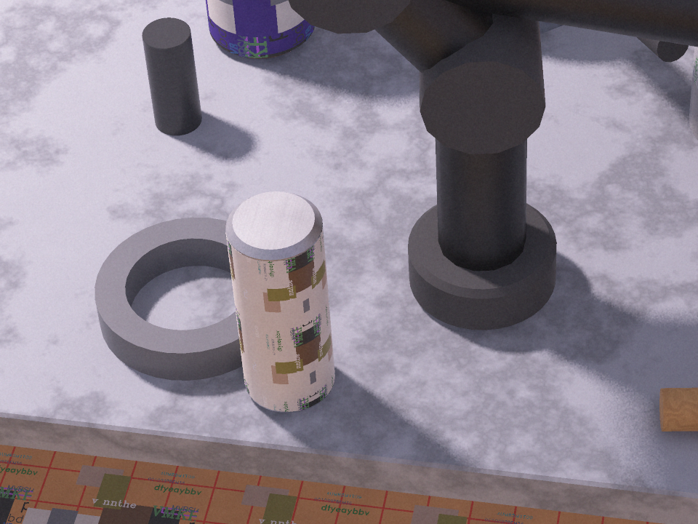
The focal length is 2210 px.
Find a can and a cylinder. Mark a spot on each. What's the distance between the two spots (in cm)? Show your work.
Can: at (281, 300), depth ~ 121.0 cm
Cylinder: at (172, 76), depth ~ 141.7 cm
Offset in the image plane ~ 16.0 cm
Depth offset = 141.7 - 121.0 = 20.7 cm
Straight-line distance = sqrt(offset in the image plane**2 + depth offset**2) = sqrt(16.0**2 + 20.7**2) = 26.2 cm
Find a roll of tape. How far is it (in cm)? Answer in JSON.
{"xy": [155, 340], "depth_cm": 129.4}
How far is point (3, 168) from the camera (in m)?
1.440
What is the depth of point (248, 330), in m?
1.238
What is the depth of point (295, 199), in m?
1.213
